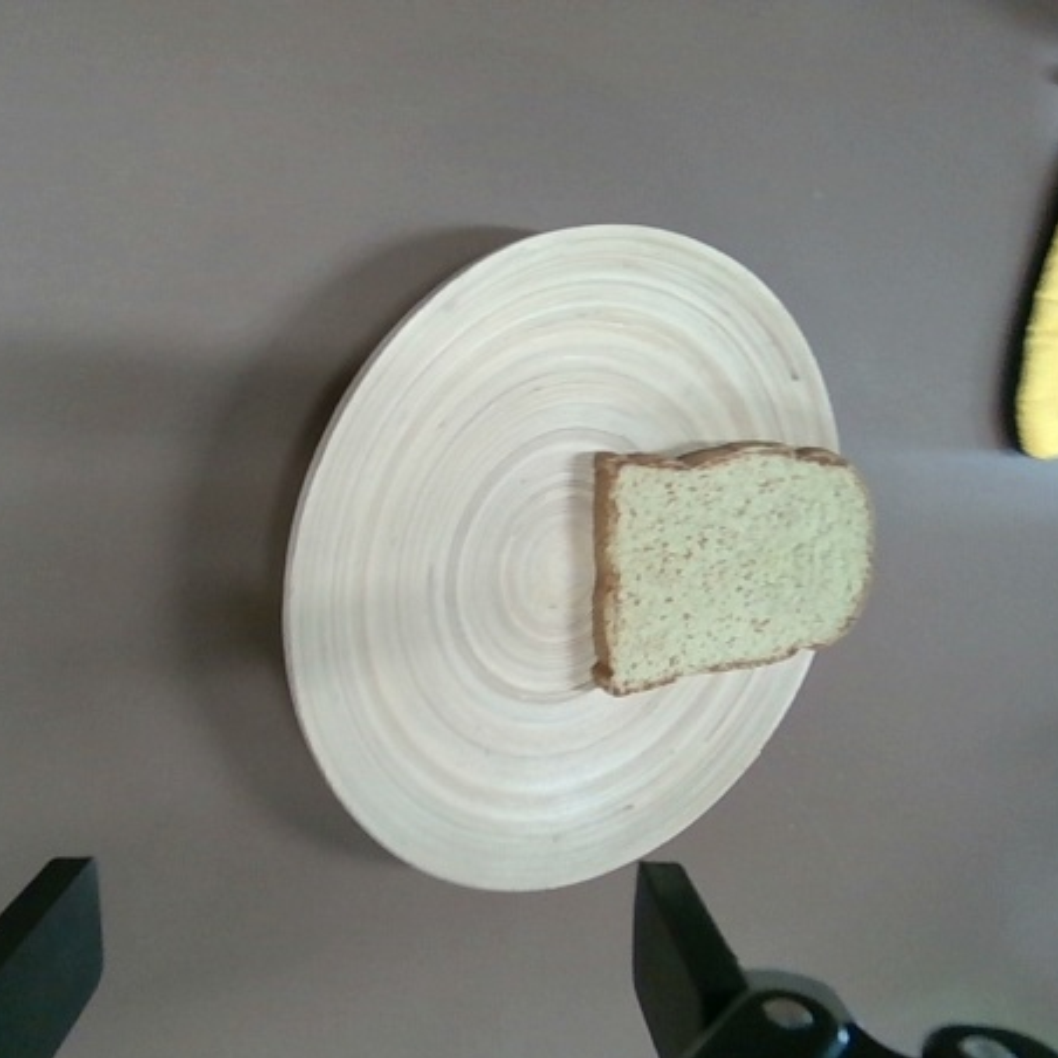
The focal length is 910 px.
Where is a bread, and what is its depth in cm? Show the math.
Position in the image: (736, 562)
Endpoints: (733, 443), (733, 668)
Span in pixels = 668 - 443 = 225 px
Real span ≈ 11.3 cm
Depth = focal length * real span / span in pixels = 910 * 11.3 / 225 = 45.7 cm
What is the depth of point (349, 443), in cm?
34.4
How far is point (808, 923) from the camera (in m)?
0.61
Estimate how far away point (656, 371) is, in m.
0.42
